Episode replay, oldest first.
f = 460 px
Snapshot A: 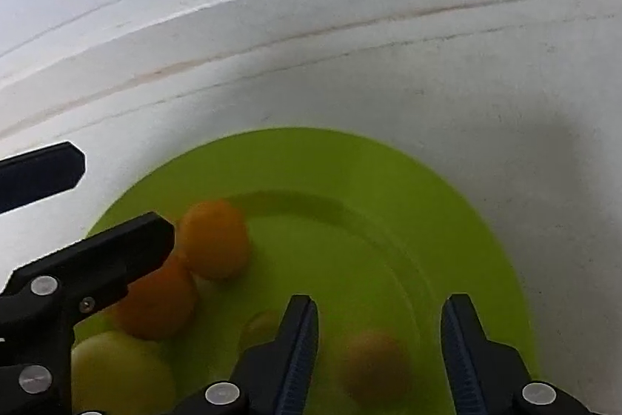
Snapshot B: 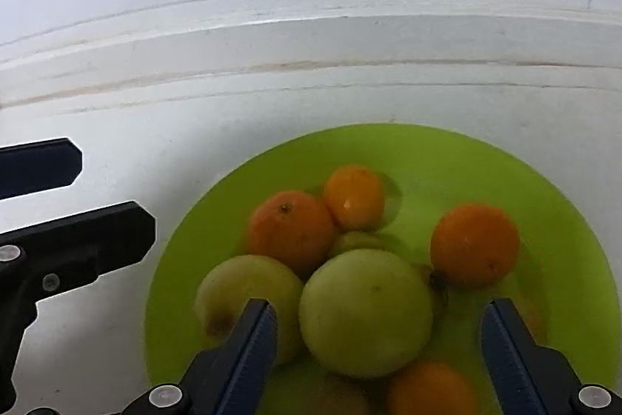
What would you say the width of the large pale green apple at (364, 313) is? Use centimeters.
4.9
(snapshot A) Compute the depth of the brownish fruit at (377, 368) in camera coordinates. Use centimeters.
15.1
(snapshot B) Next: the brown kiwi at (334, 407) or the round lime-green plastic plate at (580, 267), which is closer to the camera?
brown kiwi
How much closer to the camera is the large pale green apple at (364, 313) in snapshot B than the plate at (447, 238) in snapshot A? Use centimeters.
3.2
